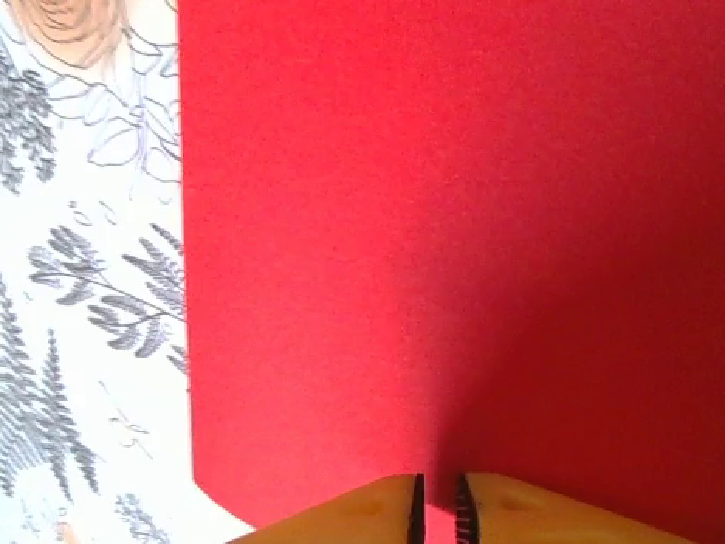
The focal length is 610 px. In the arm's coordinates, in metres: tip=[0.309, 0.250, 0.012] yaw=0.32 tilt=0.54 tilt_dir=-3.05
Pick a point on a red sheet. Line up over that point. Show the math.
Red sheet: pixel (558, 177)
Going straight down, the gripper lands at: (448, 496)
Gap right in the image: about 0.016 m
Gap up in the image: about 0.051 m
Image right, in the arm's axes = (cos(yaw), sin(yaw)) = (cos(0.32), sin(0.32)) = (0.949, 0.315)
Image up, in the arm's axes = (-sin(yaw), cos(yaw)) = (-0.315, 0.949)
Move = gap right * image right + gap up * image up = 0.016 * (0.949, 0.315) + 0.051 * (-0.315, 0.949) = (-0.001, 0.053) m
Target = tip + move = (0.309, 0.250) + (-0.001, 0.053) = (0.308, 0.303) m
Length of the move = sqrt((-0.001)^2 + 0.053^2) = 0.053 m
Lined up before the move (within 0.02 m)? 0.053 >= 0.02, so no
